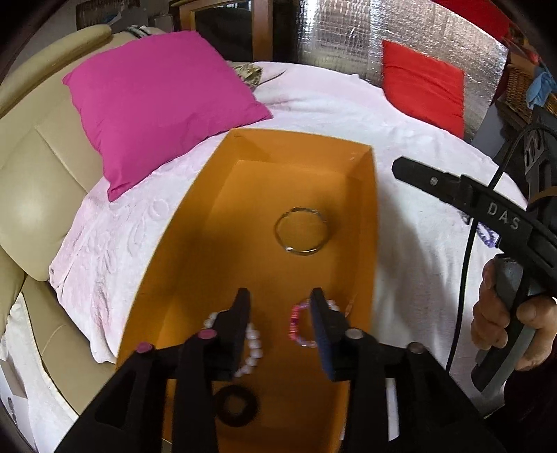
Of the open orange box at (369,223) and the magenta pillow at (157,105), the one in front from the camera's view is the open orange box.
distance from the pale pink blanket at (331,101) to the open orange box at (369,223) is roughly 17 inches
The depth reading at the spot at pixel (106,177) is 11 inches.
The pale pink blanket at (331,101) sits 19 inches from the camera.
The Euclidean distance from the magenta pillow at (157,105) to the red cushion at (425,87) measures 36 inches.
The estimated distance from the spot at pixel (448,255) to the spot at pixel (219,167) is 13 inches.
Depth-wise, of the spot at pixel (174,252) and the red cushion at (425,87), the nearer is the spot at pixel (174,252).
